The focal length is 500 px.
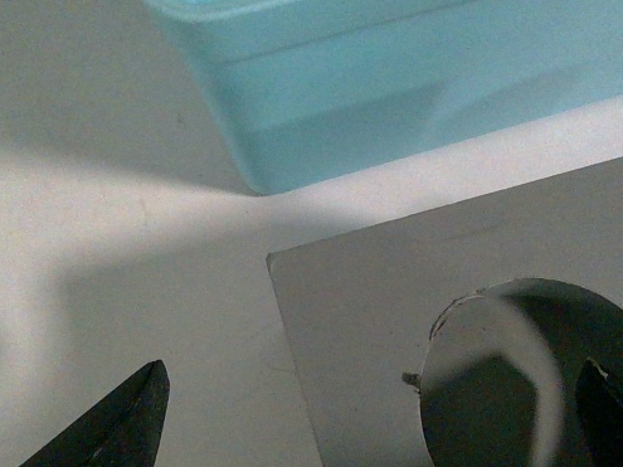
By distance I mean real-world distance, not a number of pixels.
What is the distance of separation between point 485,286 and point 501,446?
0.033 m

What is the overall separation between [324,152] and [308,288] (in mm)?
80

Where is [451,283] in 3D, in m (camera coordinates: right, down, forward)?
(0.028, 0.010, 0.101)

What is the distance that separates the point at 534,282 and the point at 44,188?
180mm

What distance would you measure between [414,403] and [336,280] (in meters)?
0.028

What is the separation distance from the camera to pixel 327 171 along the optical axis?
188 mm

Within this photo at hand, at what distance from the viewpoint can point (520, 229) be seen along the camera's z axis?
0.105 metres

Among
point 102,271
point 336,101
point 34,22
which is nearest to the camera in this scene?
point 336,101

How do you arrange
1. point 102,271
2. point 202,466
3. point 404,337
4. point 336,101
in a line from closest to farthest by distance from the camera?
1. point 404,337
2. point 336,101
3. point 202,466
4. point 102,271

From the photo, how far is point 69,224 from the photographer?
0.192 meters

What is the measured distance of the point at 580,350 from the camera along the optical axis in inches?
4.22

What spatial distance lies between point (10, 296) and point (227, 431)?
94mm

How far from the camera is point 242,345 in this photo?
0.176 metres

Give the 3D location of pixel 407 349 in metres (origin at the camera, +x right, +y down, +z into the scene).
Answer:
(0.018, 0.022, 0.096)

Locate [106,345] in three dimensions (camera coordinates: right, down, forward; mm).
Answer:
(-72, 40, 176)

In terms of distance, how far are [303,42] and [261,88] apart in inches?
0.67

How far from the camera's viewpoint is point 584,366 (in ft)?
0.323

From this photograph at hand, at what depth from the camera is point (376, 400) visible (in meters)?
0.092

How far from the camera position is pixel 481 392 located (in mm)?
104

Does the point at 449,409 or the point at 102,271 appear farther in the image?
the point at 102,271

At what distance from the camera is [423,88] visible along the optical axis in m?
0.149

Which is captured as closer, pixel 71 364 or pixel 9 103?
pixel 71 364

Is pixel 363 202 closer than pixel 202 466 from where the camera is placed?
No
